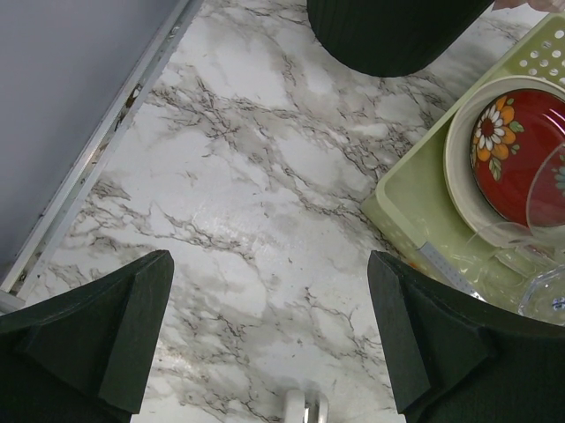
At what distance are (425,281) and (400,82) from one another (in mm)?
370

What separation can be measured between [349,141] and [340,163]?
0.029 m

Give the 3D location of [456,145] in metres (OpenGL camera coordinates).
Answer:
(0.183, 0.075, -0.368)

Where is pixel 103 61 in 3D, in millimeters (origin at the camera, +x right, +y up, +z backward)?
(-194, 165, -366)

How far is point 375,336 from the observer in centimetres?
35.7

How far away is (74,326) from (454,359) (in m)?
0.086

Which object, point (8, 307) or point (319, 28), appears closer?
point (8, 307)

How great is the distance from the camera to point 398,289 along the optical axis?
110 mm

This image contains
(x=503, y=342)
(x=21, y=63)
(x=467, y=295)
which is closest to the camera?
(x=503, y=342)

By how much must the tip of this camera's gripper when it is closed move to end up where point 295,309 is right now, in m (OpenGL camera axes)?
(0.017, -0.078, -0.205)

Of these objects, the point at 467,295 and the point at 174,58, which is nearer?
the point at 467,295

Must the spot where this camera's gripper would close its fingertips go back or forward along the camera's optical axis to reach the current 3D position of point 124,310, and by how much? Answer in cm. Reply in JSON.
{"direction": "back", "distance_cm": 4.6}

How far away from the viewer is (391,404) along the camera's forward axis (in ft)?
1.135

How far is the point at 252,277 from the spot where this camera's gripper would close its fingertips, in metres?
0.214

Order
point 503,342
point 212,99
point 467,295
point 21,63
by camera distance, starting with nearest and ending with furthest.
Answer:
point 503,342 < point 467,295 < point 21,63 < point 212,99

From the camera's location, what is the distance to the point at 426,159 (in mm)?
394

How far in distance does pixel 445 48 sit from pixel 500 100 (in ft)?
0.275

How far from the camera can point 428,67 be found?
0.420m

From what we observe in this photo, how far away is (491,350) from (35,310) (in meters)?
0.100

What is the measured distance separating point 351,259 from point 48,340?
32.3 cm

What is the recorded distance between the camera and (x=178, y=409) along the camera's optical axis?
12.93 inches

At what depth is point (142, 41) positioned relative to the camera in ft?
1.337

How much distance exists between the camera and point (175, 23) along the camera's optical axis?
0.416 meters

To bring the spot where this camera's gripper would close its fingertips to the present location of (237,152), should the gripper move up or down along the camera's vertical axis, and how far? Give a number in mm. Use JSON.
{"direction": "up", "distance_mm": 89}

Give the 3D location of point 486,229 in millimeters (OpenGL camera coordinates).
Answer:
(213, -15, -364)

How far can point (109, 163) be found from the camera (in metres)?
0.365

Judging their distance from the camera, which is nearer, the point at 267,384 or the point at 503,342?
the point at 503,342
